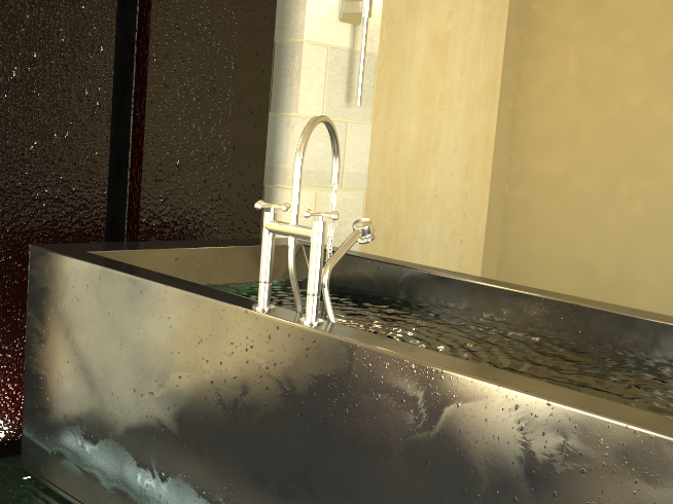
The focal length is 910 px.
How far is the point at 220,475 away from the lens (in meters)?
2.20

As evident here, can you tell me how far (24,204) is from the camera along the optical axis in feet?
10.2

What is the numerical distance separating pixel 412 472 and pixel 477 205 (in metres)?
3.78

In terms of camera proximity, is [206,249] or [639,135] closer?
[206,249]

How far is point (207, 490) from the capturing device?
2.24 meters

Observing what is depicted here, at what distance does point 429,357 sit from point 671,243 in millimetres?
3485

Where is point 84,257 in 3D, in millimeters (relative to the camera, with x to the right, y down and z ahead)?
(-724, 16, 2670)

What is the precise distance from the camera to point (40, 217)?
10.3 ft

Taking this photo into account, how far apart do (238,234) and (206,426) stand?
1.61m

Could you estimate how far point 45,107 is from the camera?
3.10 m

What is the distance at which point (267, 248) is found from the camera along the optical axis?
2109 mm

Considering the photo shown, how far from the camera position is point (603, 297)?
5.15 meters

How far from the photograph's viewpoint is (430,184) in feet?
16.6

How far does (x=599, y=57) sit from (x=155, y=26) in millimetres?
2799

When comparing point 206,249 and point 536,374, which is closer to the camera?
point 536,374

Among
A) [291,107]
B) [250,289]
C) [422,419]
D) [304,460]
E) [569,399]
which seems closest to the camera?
[569,399]

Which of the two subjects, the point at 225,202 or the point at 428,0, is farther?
the point at 428,0

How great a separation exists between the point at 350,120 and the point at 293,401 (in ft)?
7.50

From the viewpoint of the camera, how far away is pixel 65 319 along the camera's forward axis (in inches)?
106

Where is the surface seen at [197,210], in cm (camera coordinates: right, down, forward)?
(-54, -16, 360)

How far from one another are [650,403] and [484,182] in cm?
352

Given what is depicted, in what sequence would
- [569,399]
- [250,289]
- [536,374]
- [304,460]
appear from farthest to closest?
[250,289]
[536,374]
[304,460]
[569,399]

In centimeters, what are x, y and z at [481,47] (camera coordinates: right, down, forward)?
(83, -117, 521)
